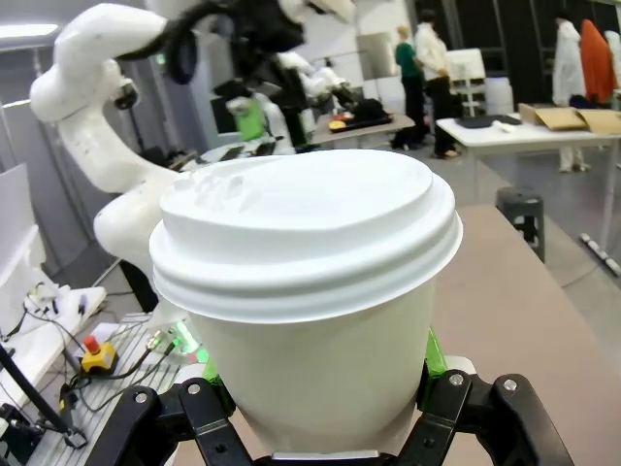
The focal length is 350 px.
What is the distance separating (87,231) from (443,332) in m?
3.929

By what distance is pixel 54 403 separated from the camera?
681mm

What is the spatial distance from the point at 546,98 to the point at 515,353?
6.475 metres

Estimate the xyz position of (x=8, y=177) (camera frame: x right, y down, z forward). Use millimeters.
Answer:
(-908, -192, 772)

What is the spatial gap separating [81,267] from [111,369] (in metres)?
3.038

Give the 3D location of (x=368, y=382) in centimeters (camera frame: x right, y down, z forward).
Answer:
(1.5, 3.6, 8.5)

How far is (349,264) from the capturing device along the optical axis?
0.065 metres

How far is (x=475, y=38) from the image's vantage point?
4738 mm

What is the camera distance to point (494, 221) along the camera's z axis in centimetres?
74.5

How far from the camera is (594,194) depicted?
8.020 ft

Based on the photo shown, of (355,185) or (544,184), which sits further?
(544,184)

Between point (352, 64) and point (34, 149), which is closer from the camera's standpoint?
point (34, 149)

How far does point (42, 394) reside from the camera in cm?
71.5

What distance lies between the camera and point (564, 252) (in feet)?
6.237

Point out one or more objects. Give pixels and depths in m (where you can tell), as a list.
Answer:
- black stool [522, 206]: 1.716 m
- long white table [524, 129]: 1.421 m
- ceiling light strip [25, 31]

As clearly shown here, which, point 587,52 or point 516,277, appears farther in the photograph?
point 587,52

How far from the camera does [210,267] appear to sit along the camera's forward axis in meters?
0.071

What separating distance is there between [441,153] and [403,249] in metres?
4.355
